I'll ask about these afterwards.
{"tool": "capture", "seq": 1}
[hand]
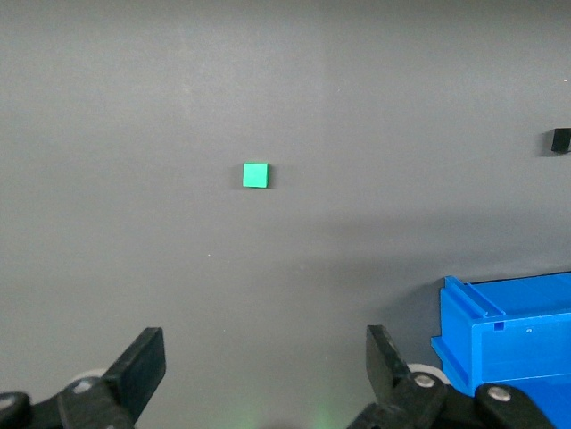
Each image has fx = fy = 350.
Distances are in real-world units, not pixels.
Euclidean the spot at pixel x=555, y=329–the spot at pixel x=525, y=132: 355 mm
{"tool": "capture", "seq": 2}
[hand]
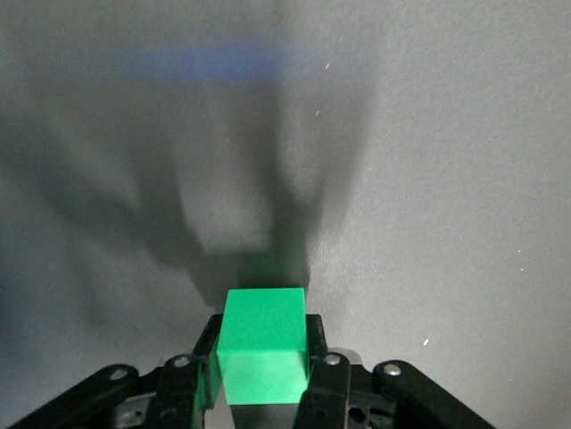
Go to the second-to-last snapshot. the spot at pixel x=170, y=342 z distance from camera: 632 mm
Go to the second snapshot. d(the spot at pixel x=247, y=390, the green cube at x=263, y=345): 22 mm
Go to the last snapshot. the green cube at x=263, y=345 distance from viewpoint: 127 mm
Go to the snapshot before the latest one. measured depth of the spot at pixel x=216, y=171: 556 mm
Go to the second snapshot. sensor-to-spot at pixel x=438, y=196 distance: 142 mm
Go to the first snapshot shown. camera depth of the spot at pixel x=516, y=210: 565 mm
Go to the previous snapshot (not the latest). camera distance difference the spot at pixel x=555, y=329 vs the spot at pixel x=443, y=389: 507 mm
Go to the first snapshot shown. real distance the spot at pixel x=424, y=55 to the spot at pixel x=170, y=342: 643 mm
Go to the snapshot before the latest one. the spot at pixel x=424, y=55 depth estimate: 511 mm
